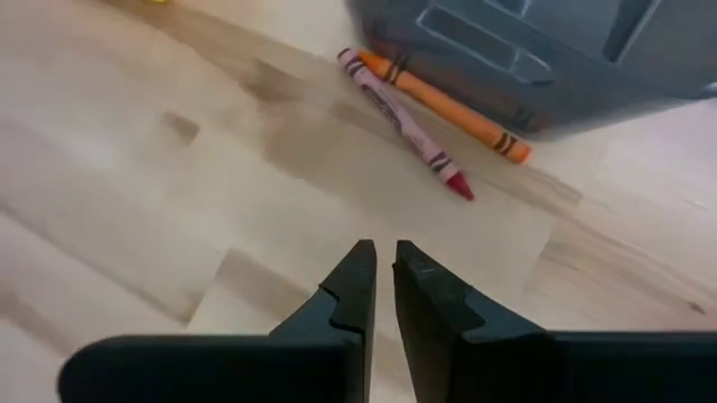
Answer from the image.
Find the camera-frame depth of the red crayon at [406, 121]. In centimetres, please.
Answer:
17.4 centimetres.
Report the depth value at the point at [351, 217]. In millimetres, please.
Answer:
174 millimetres.
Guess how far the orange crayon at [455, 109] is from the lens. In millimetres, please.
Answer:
171 millimetres.
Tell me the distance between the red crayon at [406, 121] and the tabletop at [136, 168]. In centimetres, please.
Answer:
13.9 centimetres.
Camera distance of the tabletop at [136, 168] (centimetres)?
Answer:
18.5 centimetres.
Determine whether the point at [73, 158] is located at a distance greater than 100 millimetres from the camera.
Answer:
Yes.
